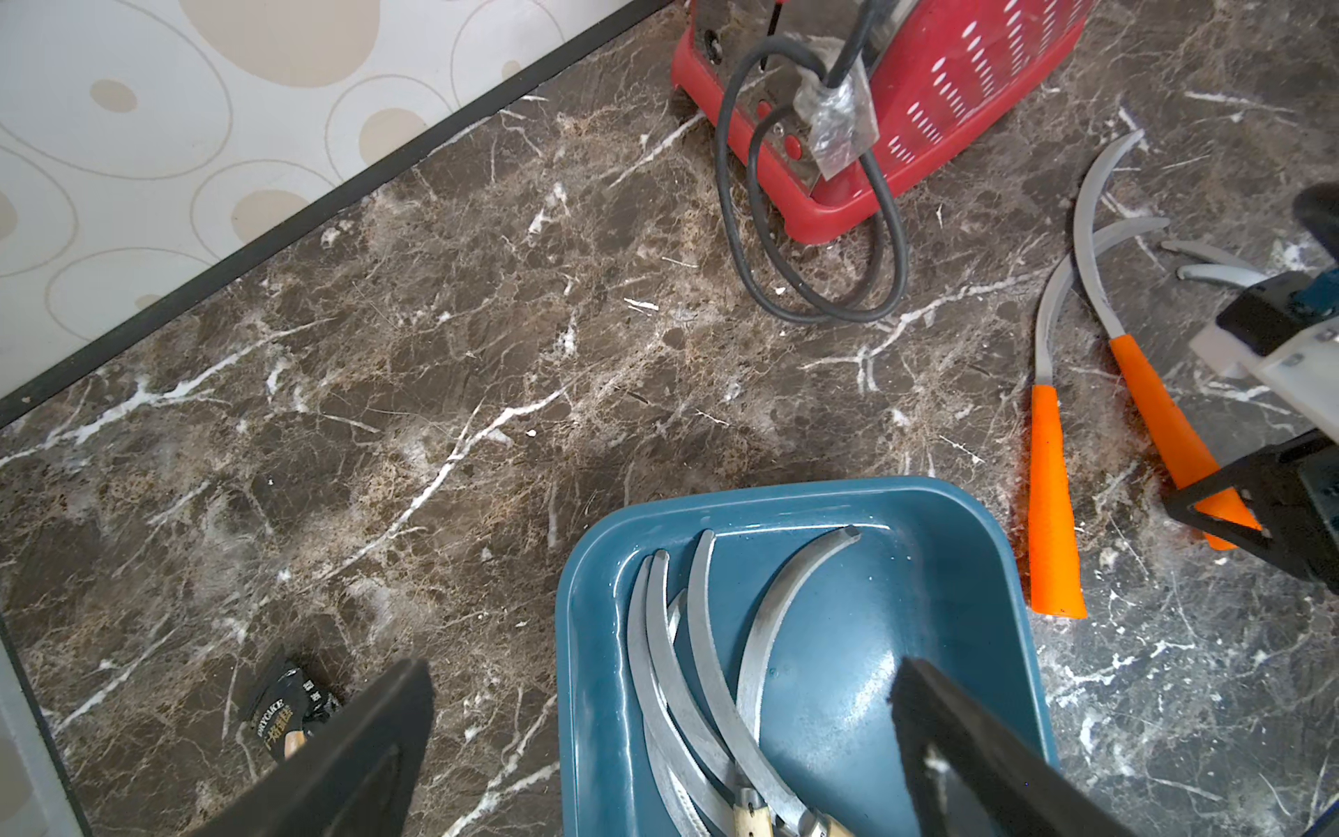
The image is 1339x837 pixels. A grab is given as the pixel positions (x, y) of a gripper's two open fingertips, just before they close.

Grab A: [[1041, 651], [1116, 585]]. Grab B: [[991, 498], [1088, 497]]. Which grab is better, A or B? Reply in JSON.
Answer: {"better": "B", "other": "slips"}

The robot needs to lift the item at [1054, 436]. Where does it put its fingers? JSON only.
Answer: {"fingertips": [[1009, 480], [1071, 484]]}

